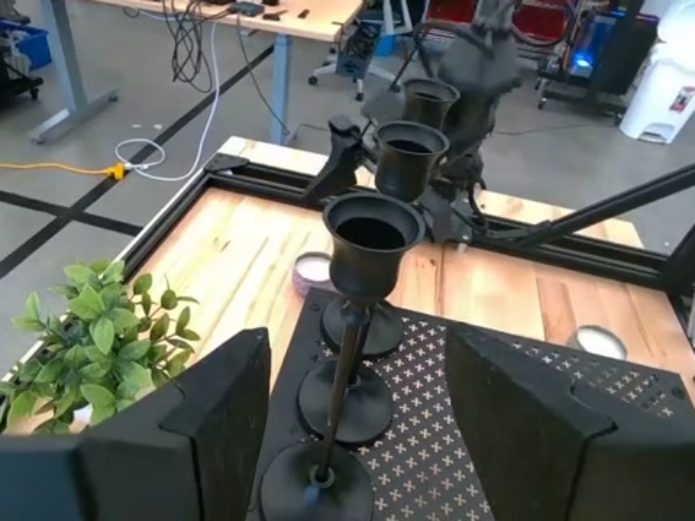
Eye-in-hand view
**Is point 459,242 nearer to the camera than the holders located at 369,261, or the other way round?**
holders located at 369,261

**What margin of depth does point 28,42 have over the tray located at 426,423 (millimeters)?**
2439

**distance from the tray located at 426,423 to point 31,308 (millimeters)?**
338

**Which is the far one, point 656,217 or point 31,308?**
point 656,217

